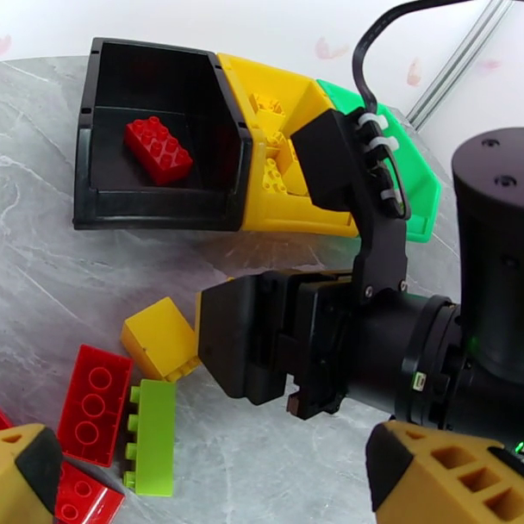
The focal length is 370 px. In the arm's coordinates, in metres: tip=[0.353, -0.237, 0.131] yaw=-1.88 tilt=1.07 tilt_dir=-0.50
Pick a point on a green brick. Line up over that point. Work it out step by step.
Green brick: pixel (152, 435)
Spot straight below the gripper: (160, 459)
Gap right in the image ≈ -0.005 m
Gap up in the image ≈ 0.012 m
Image right, in the arm's axes = (cos(yaw), sin(yaw)) = (cos(-1.88), sin(-1.88)) = (-0.304, -0.953)
Image up, in the arm's axes = (-sin(yaw), cos(yaw)) = (0.953, -0.304)
Move = gap right · image right + gap up · image up = -0.005 · (-0.304, -0.953) + 0.012 · (0.953, -0.304) = (0.013, 0.001) m
Target = tip + move = (0.353, -0.237) + (0.013, 0.001) = (0.366, -0.236) m
Distance to move = √(0.013² + 0.001²) = 0.013 m
Lined up to begin with (within 0.02 m)? 0.013 < 0.02, so yes
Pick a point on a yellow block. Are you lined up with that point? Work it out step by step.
Yellow block: pixel (159, 339)
Spot straight below the gripper: (160, 459)
Gap right in the image ≈ -0.004 m
Gap up in the image ≈ 0.067 m
Image right, in the arm's axes = (cos(yaw), sin(yaw)) = (cos(-1.88), sin(-1.88)) = (-0.304, -0.953)
Image up, in the arm's axes = (-sin(yaw), cos(yaw)) = (0.953, -0.304)
Move = gap right · image right + gap up · image up = -0.004 · (-0.304, -0.953) + 0.067 · (0.953, -0.304) = (0.065, -0.017) m
Target = tip + move = (0.353, -0.237) + (0.065, -0.017) = (0.418, -0.254) m
Distance to move = √(0.065² + (-0.017)²) = 0.067 m
Lined up (within 0.02 m)? 0.067 ≥ 0.02, so no
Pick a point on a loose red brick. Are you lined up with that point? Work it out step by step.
Loose red brick: pixel (95, 404)
Spot straight below the gripper: (160, 459)
Gap right in the image ≈ -0.036 m
Gap up in the image ≈ 0.027 m
Image right, in the arm's axes = (cos(yaw), sin(yaw)) = (cos(-1.88), sin(-1.88)) = (-0.304, -0.953)
Image up, in the arm's axes = (-sin(yaw), cos(yaw)) = (0.953, -0.304)
Move = gap right · image right + gap up · image up = -0.036 · (-0.304, -0.953) + 0.027 · (0.953, -0.304) = (0.037, 0.026) m
Target = tip + move = (0.353, -0.237) + (0.037, 0.026) = (0.390, -0.211) m
Distance to move = √(0.037² + 0.026²) = 0.045 m
Lined up (within 0.02 m)? 0.045 ≥ 0.02, so no
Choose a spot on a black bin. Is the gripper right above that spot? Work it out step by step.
Black bin: pixel (140, 211)
Spot straight below the gripper: (160, 459)
Gap right in the image ≈ -0.024 m
Gap up in the image ≈ 0.152 m
Image right, in the arm's axes = (cos(yaw), sin(yaw)) = (cos(-1.88), sin(-1.88)) = (-0.304, -0.953)
Image up, in the arm's axes = (-sin(yaw), cos(yaw)) = (0.953, -0.304)
Move = gap right · image right + gap up · image up = -0.024 · (-0.304, -0.953) + 0.152 · (0.953, -0.304) = (0.152, -0.023) m
Target = tip + move = (0.353, -0.237) + (0.152, -0.023) = (0.505, -0.260) m
Distance to move = √(0.152² + (-0.023)²) = 0.154 m
Lined up (within 0.02 m)? 0.154 ≥ 0.02, so no
